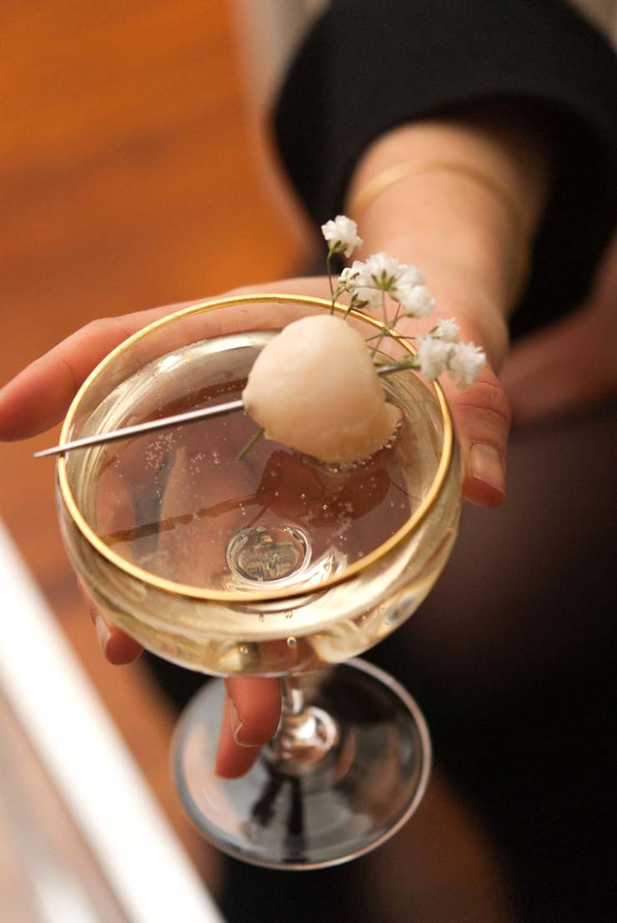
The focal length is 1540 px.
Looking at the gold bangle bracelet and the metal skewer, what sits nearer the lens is the metal skewer.
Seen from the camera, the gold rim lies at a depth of 33.6 centimeters.
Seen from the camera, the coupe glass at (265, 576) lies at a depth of 37.8 centimeters.
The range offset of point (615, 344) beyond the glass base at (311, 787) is 14.4 centimeters.
